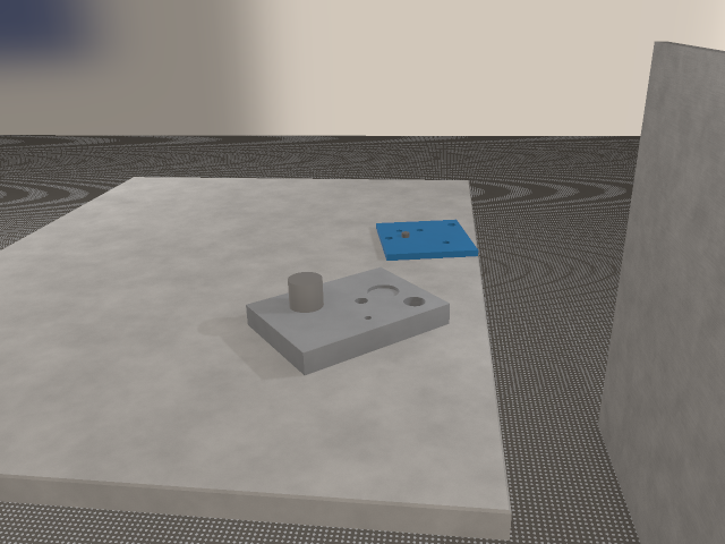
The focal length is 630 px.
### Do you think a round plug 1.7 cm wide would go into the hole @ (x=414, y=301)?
Yes

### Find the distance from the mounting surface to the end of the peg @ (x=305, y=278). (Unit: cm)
3.4 cm

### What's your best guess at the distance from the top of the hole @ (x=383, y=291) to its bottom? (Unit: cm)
0.5 cm

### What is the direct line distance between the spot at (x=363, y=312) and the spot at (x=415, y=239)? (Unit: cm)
29.9 cm

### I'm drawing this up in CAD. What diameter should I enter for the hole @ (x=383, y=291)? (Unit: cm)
3.9 cm

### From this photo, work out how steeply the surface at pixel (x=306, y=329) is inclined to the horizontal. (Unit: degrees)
0 deg

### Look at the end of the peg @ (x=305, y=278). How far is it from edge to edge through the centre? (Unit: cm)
4.0 cm

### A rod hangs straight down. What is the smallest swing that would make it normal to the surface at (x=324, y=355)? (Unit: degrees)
90 deg

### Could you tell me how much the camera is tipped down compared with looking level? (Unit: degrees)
23 deg

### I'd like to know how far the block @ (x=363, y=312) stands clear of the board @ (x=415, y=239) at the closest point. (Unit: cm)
9.0 cm

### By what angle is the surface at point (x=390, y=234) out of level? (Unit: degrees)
0 deg

